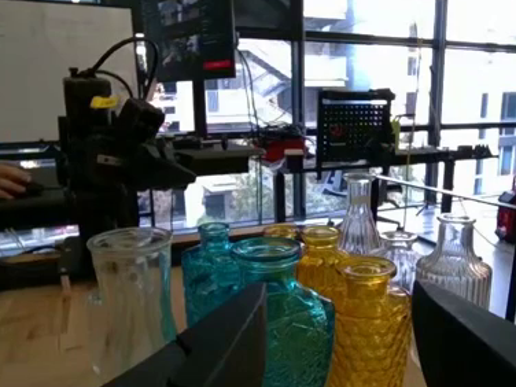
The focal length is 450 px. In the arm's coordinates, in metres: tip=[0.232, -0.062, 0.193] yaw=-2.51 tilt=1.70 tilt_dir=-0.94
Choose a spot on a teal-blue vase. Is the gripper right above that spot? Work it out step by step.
Teal-blue vase: at (268, 255)
Going straight down, the gripper lands: below the image
Offset right in the image ≈ -0.029 m
Offset up in the image ≈ 0.158 m
Image right, in the arm's axes = (cos(yaw), sin(yaw)) = (cos(-2.51), sin(-2.51)) = (-0.807, -0.590)
Image up, in the arm's axes = (-sin(yaw), cos(yaw)) = (0.590, -0.807)
Move = offset right × image right + offset up × image up = -0.029 × (-0.807, -0.590) + 0.158 × (0.590, -0.807) = (0.117, -0.110) m
Goal = tip + move = (0.232, -0.062) + (0.117, -0.110) = (0.349, -0.172) m
Distance to move = √(0.117² + (-0.110)²) = 0.161 m
Lined up (within 0.02 m)? 0.161 ≥ 0.02, so no
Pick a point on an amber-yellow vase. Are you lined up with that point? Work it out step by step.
Amber-yellow vase: at (375, 319)
Going straight down, the gripper lands: below the image
Offset right in the image ≈ 0.040 m
Offset up in the image ≈ 0.177 m
Image right, in the arm's axes = (cos(yaw), sin(yaw)) = (cos(-2.51), sin(-2.51)) = (-0.807, -0.590)
Image up, in the arm's axes = (-sin(yaw), cos(yaw)) = (0.590, -0.807)
Move = offset right × image right + offset up × image up = 0.040 × (-0.807, -0.590) + 0.177 × (0.590, -0.807) = (0.072, -0.166) m
Goal = tip + move = (0.232, -0.062) + (0.072, -0.166) = (0.304, -0.228) m
Distance to move = √(0.072² + (-0.166)²) = 0.181 m
Lined up (within 0.02 m)? 0.181 ≥ 0.02, so no
